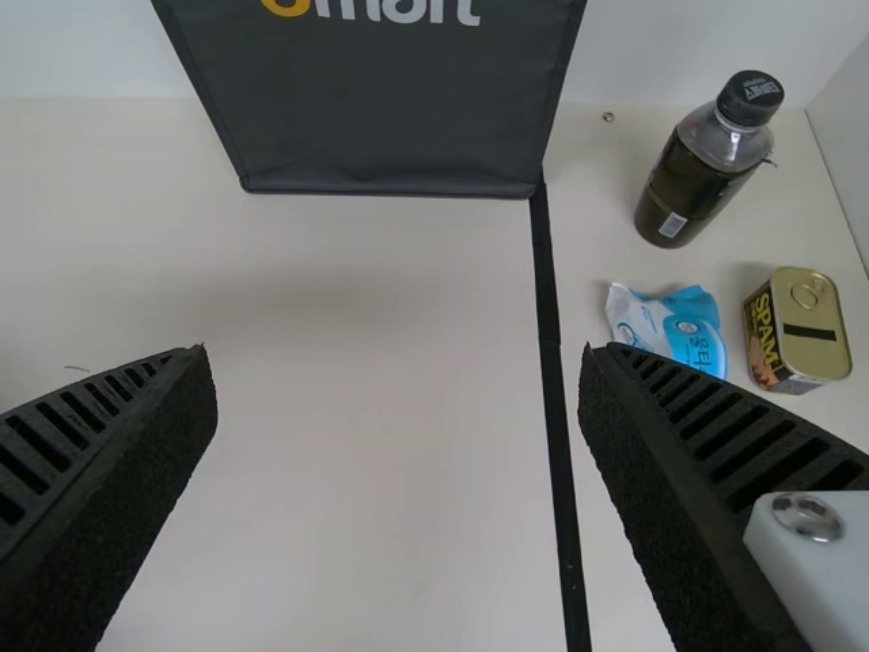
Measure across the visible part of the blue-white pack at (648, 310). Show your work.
Physical span ≈ 9.4 cm
Edge pixels: (608, 296), (719, 335)
Apparent span = √((719 - 608)² + (335 - 296)²) = 118 px
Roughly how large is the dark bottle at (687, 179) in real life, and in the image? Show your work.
Physical span ≈ 16.7 cm
Edge pixels: (641, 234), (774, 80)
Apparent span = √((774 - 641)² + (234 - 80)²) = 203 px
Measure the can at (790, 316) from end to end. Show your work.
Physical span ≈ 10.6 cm
Edge pixels: (780, 267), (806, 391)
Apparent span = √((806 - 780)² + (391 - 267)²) = 127 px
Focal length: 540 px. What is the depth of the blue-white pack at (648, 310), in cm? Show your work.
Depth = focal length · physical span / apparent span = 540 · 9.4 / 118 = 43.0 cm
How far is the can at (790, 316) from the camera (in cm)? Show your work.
Depth = focal length · physical span / apparent span = 540 · 10.6 / 127 = 45.1 cm
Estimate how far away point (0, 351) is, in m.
0.460
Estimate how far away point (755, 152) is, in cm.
40.4
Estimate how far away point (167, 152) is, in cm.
55.4
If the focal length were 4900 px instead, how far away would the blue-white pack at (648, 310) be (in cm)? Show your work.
Depth = focal length · physical span / apparent span = 4900 · 9.4 / 118 = 390.3 cm
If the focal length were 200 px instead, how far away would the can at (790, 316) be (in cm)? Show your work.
Depth = focal length · physical span / apparent span = 200 · 10.6 / 127 = 16.7 cm
